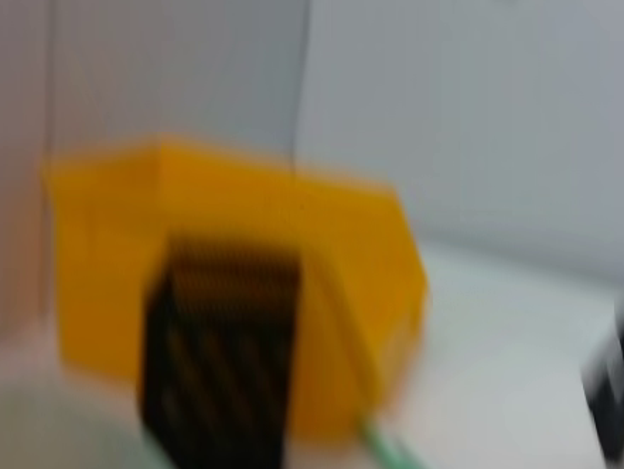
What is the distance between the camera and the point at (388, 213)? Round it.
58 cm.

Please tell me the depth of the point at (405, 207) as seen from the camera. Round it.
93 cm.

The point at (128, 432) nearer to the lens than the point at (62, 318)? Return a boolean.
True

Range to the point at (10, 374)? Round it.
53 cm.

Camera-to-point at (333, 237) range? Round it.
60 cm.

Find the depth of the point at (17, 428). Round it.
40 cm.

